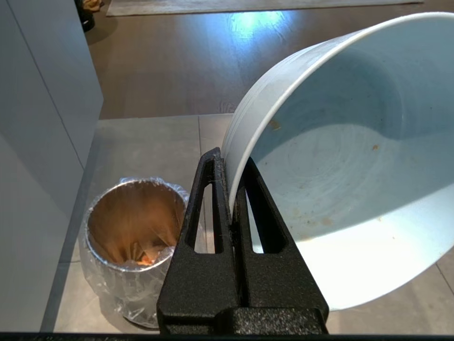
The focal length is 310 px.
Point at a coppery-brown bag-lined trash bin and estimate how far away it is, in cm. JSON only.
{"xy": [134, 216], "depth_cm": 67.7}
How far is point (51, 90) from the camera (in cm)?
70.1
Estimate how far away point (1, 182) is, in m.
0.52
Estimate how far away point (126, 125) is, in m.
1.18
